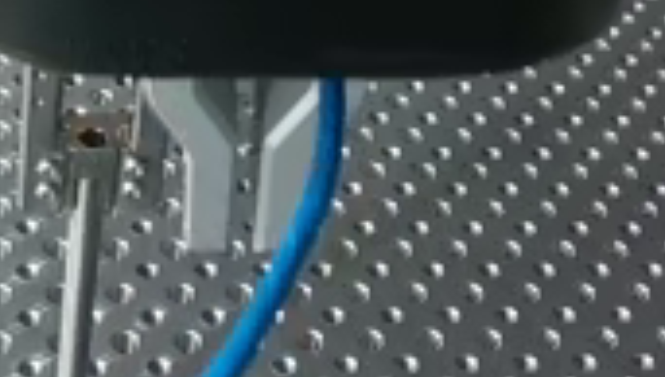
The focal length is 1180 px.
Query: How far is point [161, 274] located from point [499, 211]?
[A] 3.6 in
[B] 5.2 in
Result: [B] 5.2 in
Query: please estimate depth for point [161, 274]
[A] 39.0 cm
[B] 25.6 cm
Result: [A] 39.0 cm
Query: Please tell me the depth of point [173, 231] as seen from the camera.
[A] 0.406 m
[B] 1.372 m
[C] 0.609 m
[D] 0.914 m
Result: [A] 0.406 m
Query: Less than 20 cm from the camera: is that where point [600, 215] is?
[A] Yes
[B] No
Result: [B] No
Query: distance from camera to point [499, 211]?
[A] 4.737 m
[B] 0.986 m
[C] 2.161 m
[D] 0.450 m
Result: [D] 0.450 m
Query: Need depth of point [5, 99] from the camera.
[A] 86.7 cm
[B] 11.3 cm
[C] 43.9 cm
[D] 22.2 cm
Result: [C] 43.9 cm
